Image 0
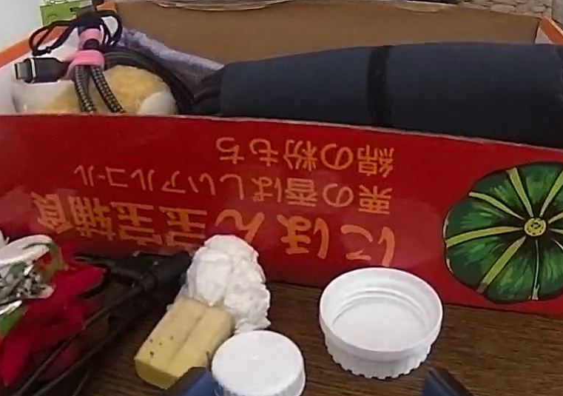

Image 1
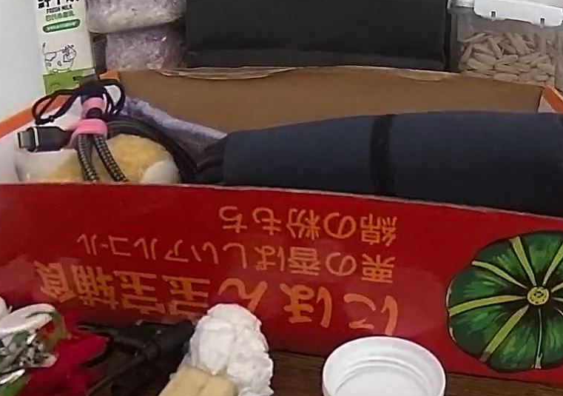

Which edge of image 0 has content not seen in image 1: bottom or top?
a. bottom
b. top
a.
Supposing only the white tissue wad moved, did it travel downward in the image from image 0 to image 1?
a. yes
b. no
a.
